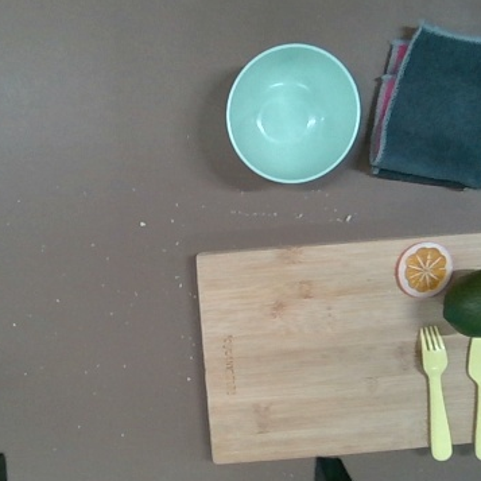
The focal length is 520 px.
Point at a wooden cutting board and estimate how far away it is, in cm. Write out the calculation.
Pixel: (311, 355)
Opposite edges: (355, 243), (370, 450)
Size in pixels = √((370 − 355)² + (450 − 243)²) = 208 px
Physical size ≈ 23.4 cm
Distance from the camera = focal length × physical size / size in pixels = 520 × 23.4 / 208 = 58.5 cm
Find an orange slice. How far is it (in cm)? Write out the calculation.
Pixel: (426, 267)
Opposite edges: (396, 269), (452, 269)
Size in pixels = 452 − 396 = 56 px
Physical size ≈ 5.7 cm
Distance from the camera = focal length × physical size / size in pixels = 520 × 5.7 / 56 = 52.9 cm
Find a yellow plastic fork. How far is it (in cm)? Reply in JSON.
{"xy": [434, 357], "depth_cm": 54.6}
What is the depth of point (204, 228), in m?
0.541
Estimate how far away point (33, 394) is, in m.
0.577
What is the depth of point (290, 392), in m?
0.564
